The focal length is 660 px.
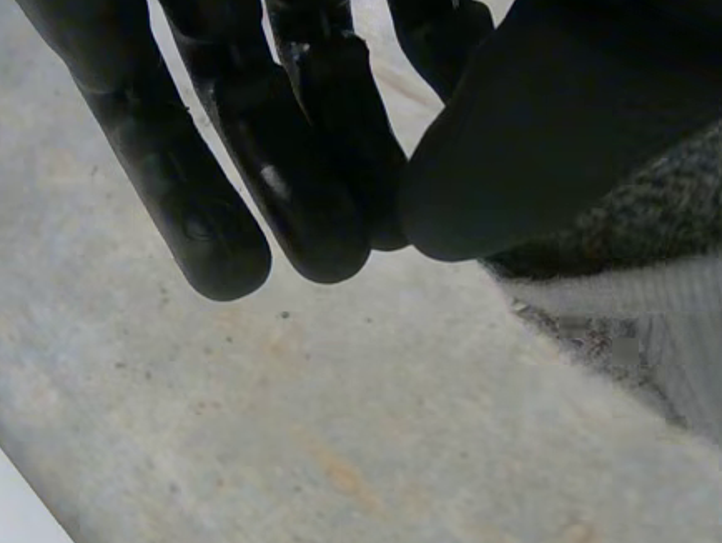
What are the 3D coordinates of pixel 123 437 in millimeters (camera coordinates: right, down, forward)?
(-237, 167, 664)

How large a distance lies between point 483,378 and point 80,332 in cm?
43.7

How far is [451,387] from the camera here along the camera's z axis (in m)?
0.584

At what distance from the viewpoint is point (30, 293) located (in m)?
0.757

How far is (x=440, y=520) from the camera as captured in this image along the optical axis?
550 millimetres

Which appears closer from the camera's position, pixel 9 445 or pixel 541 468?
pixel 541 468

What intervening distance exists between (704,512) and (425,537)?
0.746 feet

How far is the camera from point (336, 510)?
1.897 feet

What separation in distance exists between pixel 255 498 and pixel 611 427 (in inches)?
12.82

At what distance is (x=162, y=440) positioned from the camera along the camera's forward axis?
65.1cm

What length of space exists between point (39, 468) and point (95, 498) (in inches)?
3.08

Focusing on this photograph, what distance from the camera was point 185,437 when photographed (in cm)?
64.5

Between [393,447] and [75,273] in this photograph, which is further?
[75,273]

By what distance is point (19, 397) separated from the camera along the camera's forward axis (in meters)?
0.717

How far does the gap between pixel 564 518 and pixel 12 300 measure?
0.635 meters

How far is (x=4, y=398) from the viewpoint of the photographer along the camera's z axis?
72.3 centimetres

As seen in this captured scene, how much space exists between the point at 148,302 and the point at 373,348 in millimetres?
257

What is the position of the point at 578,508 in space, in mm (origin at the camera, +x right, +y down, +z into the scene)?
(179, 196, 522)

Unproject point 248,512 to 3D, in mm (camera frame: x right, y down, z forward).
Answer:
(-103, 222, 601)

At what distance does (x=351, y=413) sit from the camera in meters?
0.603

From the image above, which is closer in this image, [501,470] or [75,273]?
[501,470]
